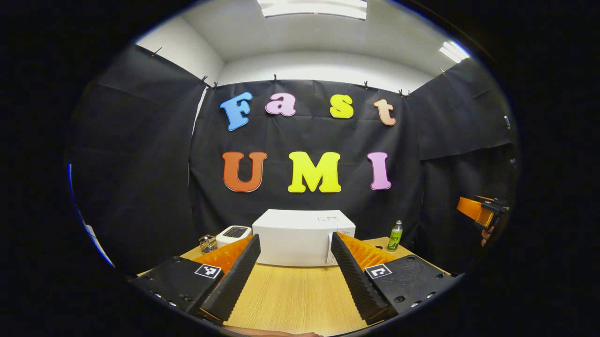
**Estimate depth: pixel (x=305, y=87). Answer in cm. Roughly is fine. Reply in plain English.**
Maybe 101 cm.

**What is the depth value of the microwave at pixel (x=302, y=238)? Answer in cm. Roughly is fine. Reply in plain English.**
I'd say 51 cm.

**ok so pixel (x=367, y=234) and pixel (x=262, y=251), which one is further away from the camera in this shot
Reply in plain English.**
Pixel (x=367, y=234), by depth.

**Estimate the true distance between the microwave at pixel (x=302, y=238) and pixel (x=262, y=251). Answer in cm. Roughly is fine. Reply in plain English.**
18 cm or so.

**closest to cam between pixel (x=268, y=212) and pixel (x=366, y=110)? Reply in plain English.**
Pixel (x=268, y=212) is nearer the lens.

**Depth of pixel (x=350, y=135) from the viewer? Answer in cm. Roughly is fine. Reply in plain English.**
It's roughly 100 cm from the lens.

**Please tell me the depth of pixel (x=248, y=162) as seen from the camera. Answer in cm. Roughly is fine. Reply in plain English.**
Somewhere near 96 cm.

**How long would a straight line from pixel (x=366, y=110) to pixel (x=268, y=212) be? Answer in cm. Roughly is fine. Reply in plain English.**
They're about 108 cm apart.

